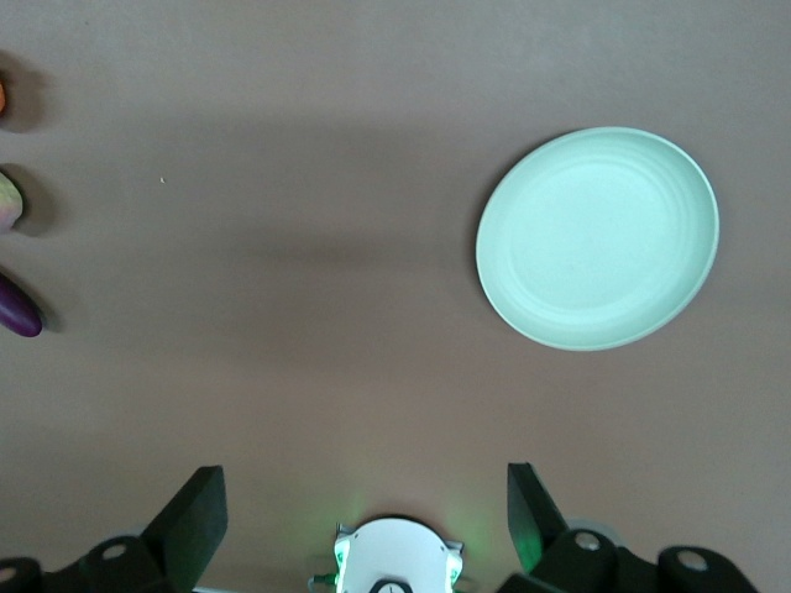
Prompt: Give the horizontal offset in the image from the fingertips to the green plate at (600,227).
Response: For the green plate: 0.215 m right.

Prompt: How far must the jaws travel forward to reach the level of the green plate?
Response: About 0.324 m.

Prompt: In the gripper's frame of reference, is the green plate up or down from the jaws' axis, and how much?
Response: Roughly 0.093 m up.

